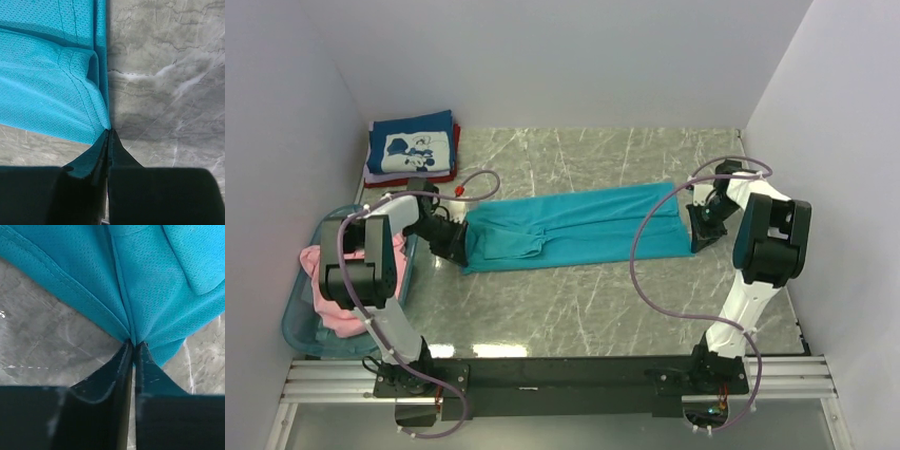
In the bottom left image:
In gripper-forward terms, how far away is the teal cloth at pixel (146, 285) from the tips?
Approx. 8 millimeters
